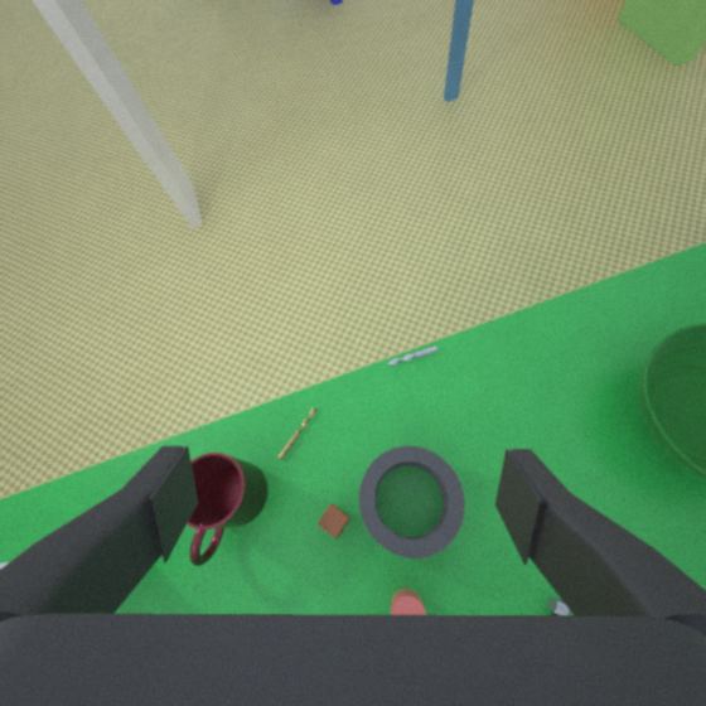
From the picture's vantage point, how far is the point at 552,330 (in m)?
0.493

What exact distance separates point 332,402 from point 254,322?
96.8 centimetres

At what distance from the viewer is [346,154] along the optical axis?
1.678m

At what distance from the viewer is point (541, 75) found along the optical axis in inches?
69.45

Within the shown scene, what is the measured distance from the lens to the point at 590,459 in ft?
1.399

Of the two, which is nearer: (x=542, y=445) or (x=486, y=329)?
(x=542, y=445)

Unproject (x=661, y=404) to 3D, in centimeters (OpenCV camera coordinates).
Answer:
(36.6, 6.1, 43.9)

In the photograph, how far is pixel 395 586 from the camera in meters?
0.395

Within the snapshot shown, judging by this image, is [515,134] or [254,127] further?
[254,127]

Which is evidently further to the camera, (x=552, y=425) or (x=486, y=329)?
(x=486, y=329)

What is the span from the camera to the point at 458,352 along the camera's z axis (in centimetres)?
49.4

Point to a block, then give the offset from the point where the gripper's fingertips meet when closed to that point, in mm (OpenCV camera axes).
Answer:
(334, 521), offset (-18, 145, 287)

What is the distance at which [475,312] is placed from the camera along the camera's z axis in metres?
1.300

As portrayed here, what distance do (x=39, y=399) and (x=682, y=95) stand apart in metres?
2.896

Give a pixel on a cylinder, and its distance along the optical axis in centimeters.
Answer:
[406, 603], 35.5 centimeters

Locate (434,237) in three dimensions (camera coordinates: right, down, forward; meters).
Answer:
(0.318, -0.451, 1.445)

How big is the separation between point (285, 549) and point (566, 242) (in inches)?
56.77

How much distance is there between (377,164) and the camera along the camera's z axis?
5.359 feet

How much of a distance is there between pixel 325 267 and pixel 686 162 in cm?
149.8

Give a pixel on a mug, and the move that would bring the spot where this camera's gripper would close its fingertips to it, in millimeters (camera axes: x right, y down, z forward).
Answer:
[222,498], offset (-155, 137, 329)
